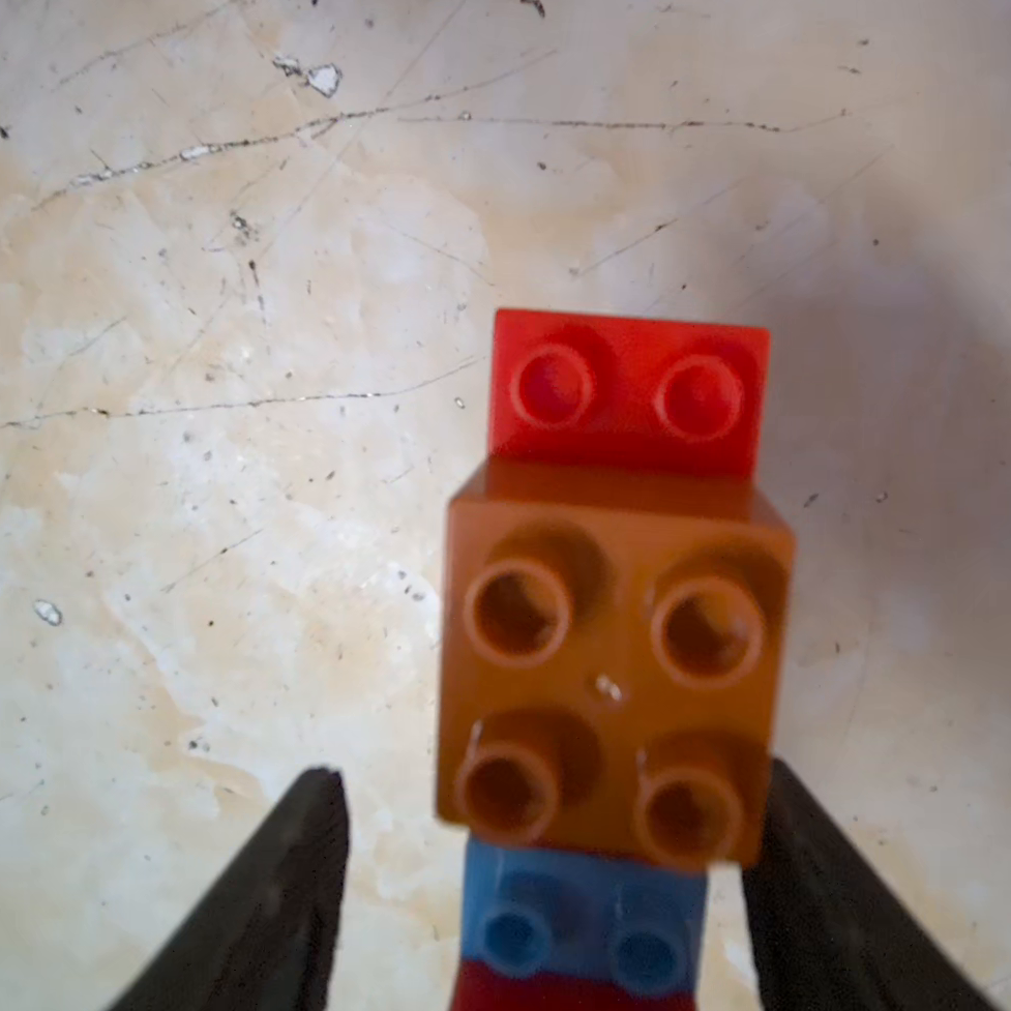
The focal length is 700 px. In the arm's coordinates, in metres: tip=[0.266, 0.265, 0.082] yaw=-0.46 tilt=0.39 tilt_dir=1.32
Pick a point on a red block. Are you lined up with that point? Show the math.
Red block: pixel (613, 391)
Going straight down, the gripper lands at: (535, 829)
Gap right in the image ≈ 0.009 m
Gap up in the image ≈ 0.056 m
Image right, in the arm's axes = (cos(yaw), sin(yaw)) = (cos(-0.46), sin(-0.46)) = (0.896, -0.444)
Image up, in the arm's axes = (-sin(yaw), cos(yaw)) = (0.444, 0.896)
Move = gap right * image right + gap up * image up = 0.009 * (0.896, -0.444) + 0.056 * (0.444, 0.896) = (0.033, 0.046) m
New position = tip + move = (0.266, 0.265) + (0.033, 0.046) = (0.299, 0.311) m
Distance to move = sqrt(0.033^2 + 0.046^2) = 0.057 m
Lined up (within 0.02 m)? 0.057 >= 0.02, so no
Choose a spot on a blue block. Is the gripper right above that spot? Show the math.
Blue block: pixel (564, 913)
Going straight down, the gripper lands at: (535, 829)
Gap right in the image ≈ 0.005 m
Gap up in the image ≈ 0.001 m
Image right, in the arm's axes = (cos(yaw), sin(yaw)) = (cos(-0.46), sin(-0.46)) = (0.896, -0.444)
Image up, in the arm's axes = (-sin(yaw), cos(yaw)) = (0.444, 0.896)
Move = gap right * image right + gap up * image up = 0.005 * (0.896, -0.444) + 0.001 * (0.444, 0.896) = (0.005, -0.001) m
New position = tip + move = (0.266, 0.265) + (0.005, -0.001) = (0.271, 0.264) m
Distance to move = sqrt(0.005^2 + (-0.001)^2) = 0.005 m
Lined up (within 0.02 m)? 0.005 < 0.02, so yes
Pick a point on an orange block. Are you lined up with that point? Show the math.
Orange block: pixel (613, 576)
Going straight down, the gripper lands at: (535, 829)
Gap right in the image ≈ 0.010 m
Gap up in the image ≈ 0.039 m
Image right, in the arm's axes = (cos(yaw), sin(yaw)) = (cos(-0.46), sin(-0.46)) = (0.896, -0.444)
Image up, in the arm's axes = (-sin(yaw), cos(yaw)) = (0.444, 0.896)
Move = gap right * image right + gap up * image up = 0.010 * (0.896, -0.444) + 0.039 * (0.444, 0.896) = (0.026, 0.031) m
New position = tip + move = (0.266, 0.265) + (0.026, 0.031) = (0.292, 0.296) m
Distance to move = sqrt(0.026^2 + 0.031^2) = 0.040 m
Lined up (within 0.02 m)? 0.040 >= 0.02, so no
